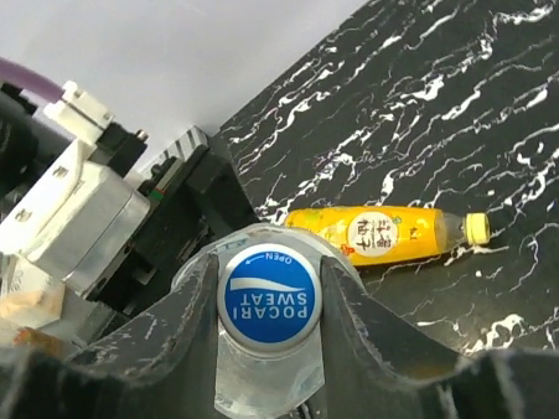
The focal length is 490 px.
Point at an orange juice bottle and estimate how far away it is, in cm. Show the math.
Location: (372, 234)
Endpoints: (387, 208), (389, 263)
Size in the image = sqrt((389 - 387)**2 + (263 - 208)**2) = 55 px
Physical size ~ 5.9 cm
Depth = focal length * physical size / size in the image = 490 * 5.9 / 55 = 52.6 cm
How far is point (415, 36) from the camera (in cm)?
67.8
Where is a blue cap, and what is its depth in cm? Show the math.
Location: (270, 294)
Endpoints: (269, 243), (269, 352)
Size in the image = 352 - 243 = 109 px
Physical size ~ 2.9 cm
Depth = focal length * physical size / size in the image = 490 * 2.9 / 109 = 13.0 cm
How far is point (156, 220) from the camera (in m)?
0.22
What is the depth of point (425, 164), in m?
0.58
